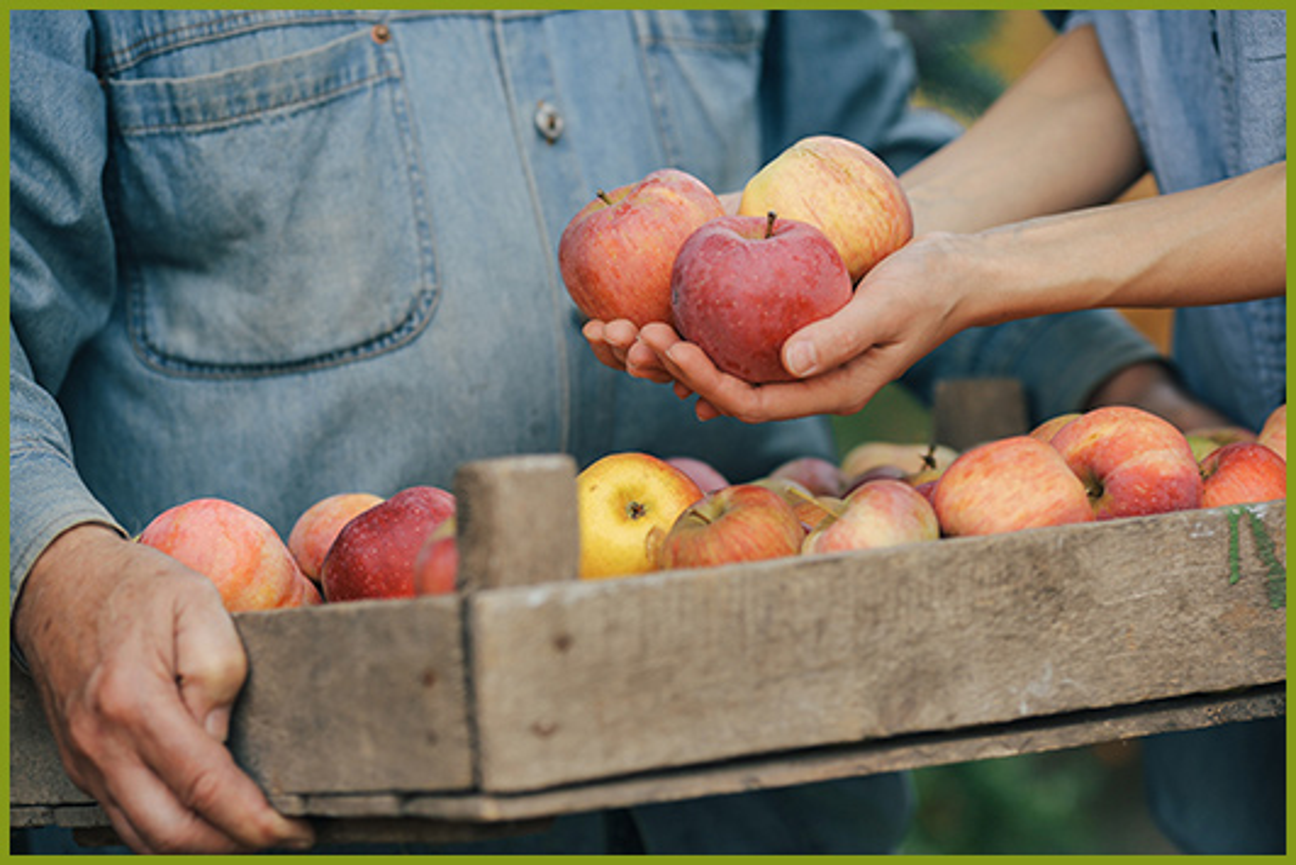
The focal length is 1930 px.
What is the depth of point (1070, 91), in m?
1.18
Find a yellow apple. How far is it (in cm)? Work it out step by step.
Pixel: (836, 198)
Edges: (761, 169), (912, 232)
Size in pixels = sqrt((912 - 761)**2 + (232 - 169)**2) = 164 px
Actual size ~ 7.7 cm
Depth = focal length * actual size / size in pixels = 1930 * 7.7 / 164 = 90.6 cm
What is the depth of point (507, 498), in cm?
69.4
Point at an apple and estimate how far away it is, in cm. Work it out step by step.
Pixel: (753, 291)
Edges: (678, 330), (834, 249)
Size in pixels = sqrt((834 - 678)**2 + (330 - 249)**2) = 176 px
Actual size ~ 7.7 cm
Depth = focal length * actual size / size in pixels = 1930 * 7.7 / 176 = 84.4 cm
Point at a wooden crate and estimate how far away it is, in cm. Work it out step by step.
Pixel: (722, 661)
Edges: (10, 739), (1277, 612)
Size in pixels = sqrt((1277 - 10)**2 + (739 - 612)**2) = 1273 px
Actual size ~ 48.8 cm
Depth = focal length * actual size / size in pixels = 1930 * 48.8 / 1273 = 74.0 cm
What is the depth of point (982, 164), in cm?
114.0
